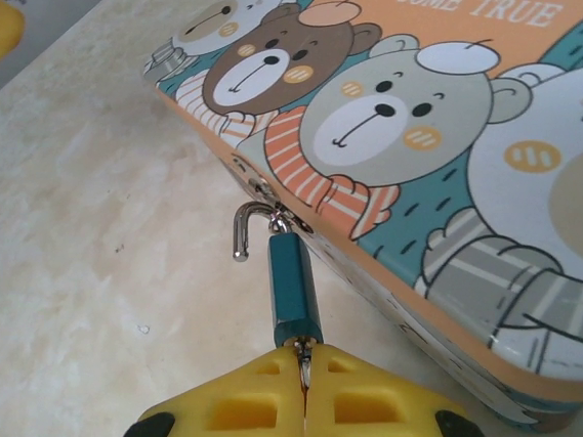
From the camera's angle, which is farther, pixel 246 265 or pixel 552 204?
pixel 246 265

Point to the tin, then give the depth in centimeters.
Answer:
(452, 172), 7.4 centimeters

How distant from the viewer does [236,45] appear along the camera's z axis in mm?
136

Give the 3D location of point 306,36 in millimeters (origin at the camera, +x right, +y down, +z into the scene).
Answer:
(5, -55, 121)

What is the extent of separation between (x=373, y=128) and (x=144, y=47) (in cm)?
34.3

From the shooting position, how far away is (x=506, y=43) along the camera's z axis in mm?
86

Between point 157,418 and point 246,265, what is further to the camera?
point 246,265

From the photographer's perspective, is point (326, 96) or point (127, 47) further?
point (127, 47)

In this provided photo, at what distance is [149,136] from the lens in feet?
0.89

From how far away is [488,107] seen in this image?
0.08 metres

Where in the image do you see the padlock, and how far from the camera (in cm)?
(292, 285), 9.2 cm

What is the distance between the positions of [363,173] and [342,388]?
4.1 centimetres

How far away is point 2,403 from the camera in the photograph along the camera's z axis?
0.19 metres

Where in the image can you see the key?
(300, 361)

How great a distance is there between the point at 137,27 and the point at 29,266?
0.897 ft

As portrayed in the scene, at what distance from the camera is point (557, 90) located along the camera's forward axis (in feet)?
0.24

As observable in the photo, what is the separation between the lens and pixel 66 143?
317 millimetres

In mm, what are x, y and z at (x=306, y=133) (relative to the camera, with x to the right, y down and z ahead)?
(4, -20, 96)

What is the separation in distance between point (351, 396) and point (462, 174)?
0.146 ft

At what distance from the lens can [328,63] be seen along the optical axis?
0.11 m
